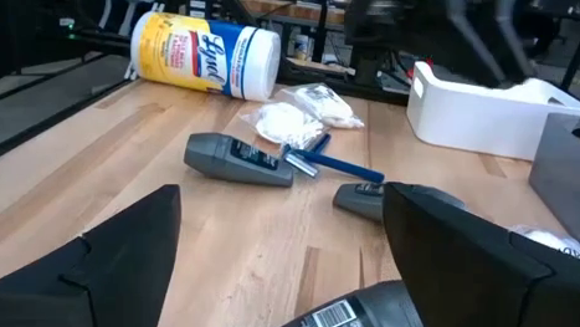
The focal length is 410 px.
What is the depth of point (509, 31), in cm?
31.0
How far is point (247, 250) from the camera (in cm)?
32.5
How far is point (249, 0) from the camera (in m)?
1.652
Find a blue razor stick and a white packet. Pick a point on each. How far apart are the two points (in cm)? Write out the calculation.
Blue razor stick: at (347, 168), depth ≈ 44.4 cm
White packet: at (313, 96), depth ≈ 55.6 cm
Difference across the image ≈ 9.2 cm
Depth difference = 55.6 - 44.4 = 11.2 cm
Straight-line distance = √(difference across the image² + depth difference²) = √(9.2² + 11.2²) = 14.5 cm
